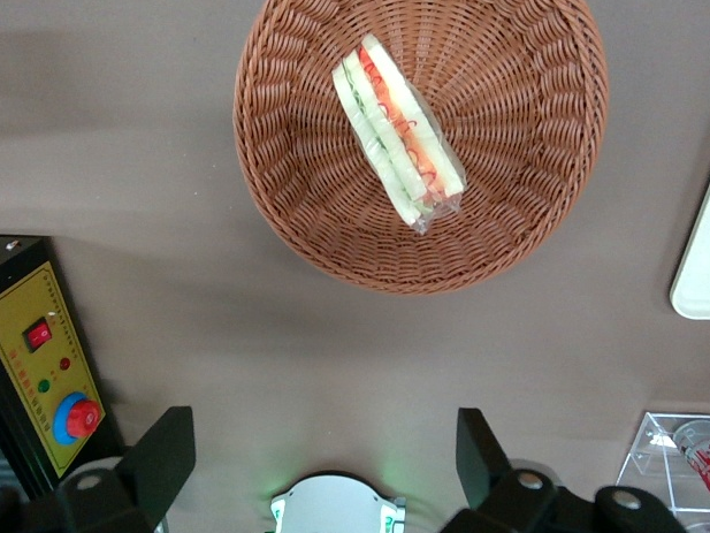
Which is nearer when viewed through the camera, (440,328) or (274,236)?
(274,236)

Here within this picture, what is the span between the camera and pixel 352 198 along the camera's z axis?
427mm

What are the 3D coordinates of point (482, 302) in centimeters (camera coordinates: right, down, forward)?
(14.1, 3.9, 48.9)

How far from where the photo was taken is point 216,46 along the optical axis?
38.4cm

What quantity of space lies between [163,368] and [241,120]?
1.162 ft

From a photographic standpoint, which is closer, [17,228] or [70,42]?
[70,42]

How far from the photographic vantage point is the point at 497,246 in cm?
41.0

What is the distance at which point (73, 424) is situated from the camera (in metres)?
0.500

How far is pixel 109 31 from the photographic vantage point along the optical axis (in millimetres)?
384

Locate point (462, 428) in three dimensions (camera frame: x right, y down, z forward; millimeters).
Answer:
(33, 50, 136)

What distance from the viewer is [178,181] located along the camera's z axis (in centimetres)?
44.5

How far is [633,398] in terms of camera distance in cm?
53.9

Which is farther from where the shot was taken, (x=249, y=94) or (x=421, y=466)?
(x=421, y=466)

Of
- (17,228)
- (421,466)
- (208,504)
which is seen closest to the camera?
(17,228)

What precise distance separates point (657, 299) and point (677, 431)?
0.649 feet

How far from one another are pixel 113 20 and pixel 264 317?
316mm

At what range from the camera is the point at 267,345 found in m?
0.538

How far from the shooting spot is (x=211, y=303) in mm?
513

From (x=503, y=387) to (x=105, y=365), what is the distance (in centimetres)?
50.2

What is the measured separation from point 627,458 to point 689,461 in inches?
3.25

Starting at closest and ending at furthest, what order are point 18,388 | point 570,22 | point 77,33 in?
point 570,22
point 77,33
point 18,388

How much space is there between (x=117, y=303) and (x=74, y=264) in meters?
0.062

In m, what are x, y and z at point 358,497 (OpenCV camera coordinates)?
(0.005, 0.319, 0.610)
